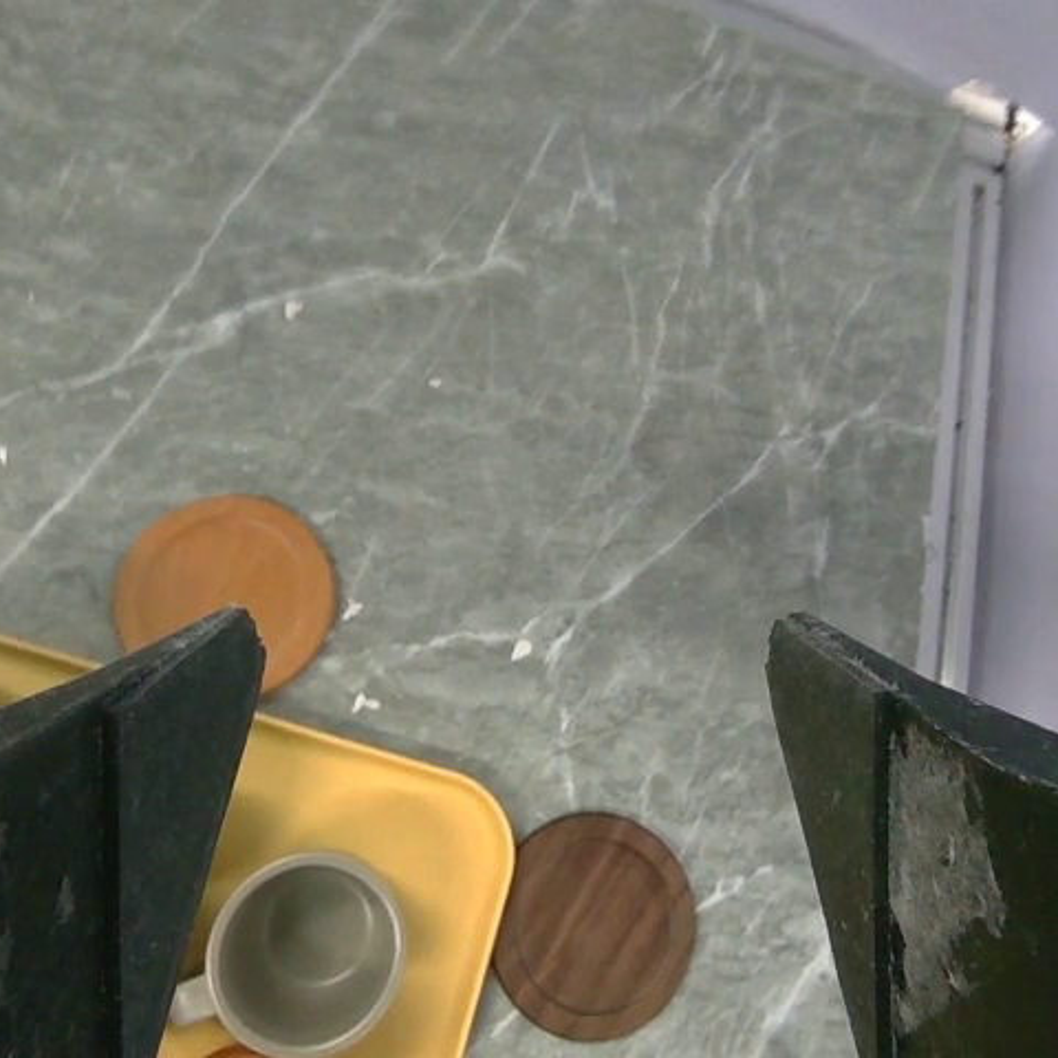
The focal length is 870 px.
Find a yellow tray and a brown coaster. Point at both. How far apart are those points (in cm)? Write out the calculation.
Yellow tray: pixel (311, 787), depth ≈ 35.9 cm
Brown coaster: pixel (596, 942), depth ≈ 36.5 cm
Offset in the image plane ≈ 13.6 cm
Depth offset = 36.5 - 35.9 = 0.6 cm
Distance = √(offset in the image plane² + depth offset²) = √(13.6² + 0.6²) = 13.6 cm
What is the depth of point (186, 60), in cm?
43.6
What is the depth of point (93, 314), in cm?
39.5
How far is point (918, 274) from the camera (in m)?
0.488
